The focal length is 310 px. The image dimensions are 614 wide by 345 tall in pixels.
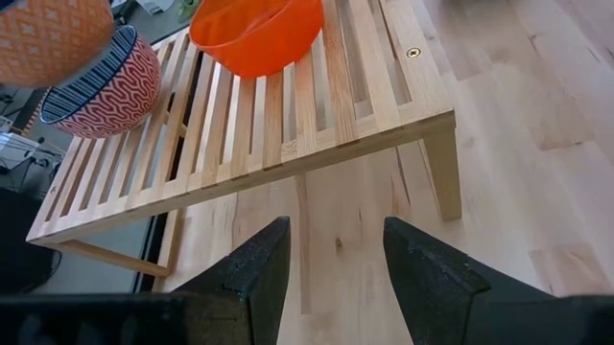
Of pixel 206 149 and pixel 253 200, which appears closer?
pixel 206 149

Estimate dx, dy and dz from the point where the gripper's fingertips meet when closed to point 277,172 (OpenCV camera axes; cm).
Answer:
(-3.2, -2.2, 10.6)

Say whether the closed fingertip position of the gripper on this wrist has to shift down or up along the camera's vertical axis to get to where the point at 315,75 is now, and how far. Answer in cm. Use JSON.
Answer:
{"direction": "up", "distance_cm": 9.7}

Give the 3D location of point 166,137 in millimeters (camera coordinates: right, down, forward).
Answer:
(-131, -35, 282)

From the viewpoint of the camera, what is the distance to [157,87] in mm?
295

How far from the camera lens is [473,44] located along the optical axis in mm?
398

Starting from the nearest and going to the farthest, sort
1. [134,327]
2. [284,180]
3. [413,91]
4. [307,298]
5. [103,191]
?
1. [134,327]
2. [413,91]
3. [103,191]
4. [307,298]
5. [284,180]

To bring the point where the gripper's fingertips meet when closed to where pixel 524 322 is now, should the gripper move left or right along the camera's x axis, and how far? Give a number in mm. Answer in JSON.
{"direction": "right", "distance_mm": 22}

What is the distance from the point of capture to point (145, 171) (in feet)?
0.893

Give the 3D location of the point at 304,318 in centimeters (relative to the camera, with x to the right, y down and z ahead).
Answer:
(-0.5, 14.9, 32.1)

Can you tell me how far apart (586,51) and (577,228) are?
204mm

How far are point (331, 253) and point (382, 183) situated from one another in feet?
0.322

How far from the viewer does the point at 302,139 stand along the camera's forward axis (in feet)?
0.683

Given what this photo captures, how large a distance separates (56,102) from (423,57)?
0.319 m

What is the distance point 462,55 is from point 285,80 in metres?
0.271

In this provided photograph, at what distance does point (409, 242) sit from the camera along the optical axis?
0.084 metres

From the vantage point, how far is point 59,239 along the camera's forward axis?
0.295 metres

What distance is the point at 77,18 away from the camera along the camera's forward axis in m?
0.232

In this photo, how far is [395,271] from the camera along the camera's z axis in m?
0.093

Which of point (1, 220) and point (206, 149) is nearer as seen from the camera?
point (206, 149)

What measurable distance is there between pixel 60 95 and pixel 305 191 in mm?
268

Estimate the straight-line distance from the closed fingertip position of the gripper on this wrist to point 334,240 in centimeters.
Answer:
24.6

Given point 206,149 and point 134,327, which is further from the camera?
point 206,149

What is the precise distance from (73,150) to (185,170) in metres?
0.211

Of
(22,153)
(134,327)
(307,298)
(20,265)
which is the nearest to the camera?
(134,327)

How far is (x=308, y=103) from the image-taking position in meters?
0.222

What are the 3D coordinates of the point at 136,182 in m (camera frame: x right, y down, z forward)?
(-0.151, 0.006, 0.269)
